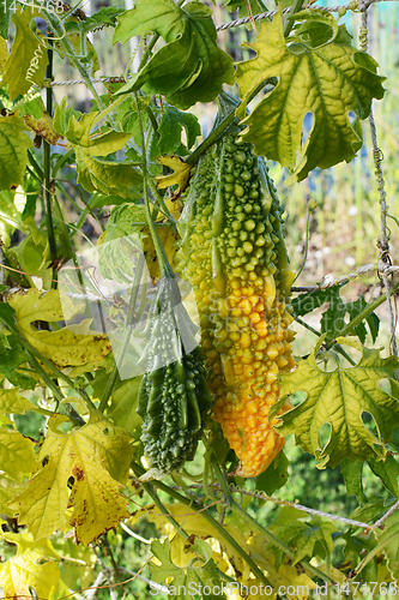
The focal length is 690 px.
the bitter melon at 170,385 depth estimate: 34.5 cm
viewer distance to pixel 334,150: 33.6 cm
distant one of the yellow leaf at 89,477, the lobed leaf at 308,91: the yellow leaf
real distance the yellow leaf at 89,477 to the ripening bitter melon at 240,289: 13.1 cm
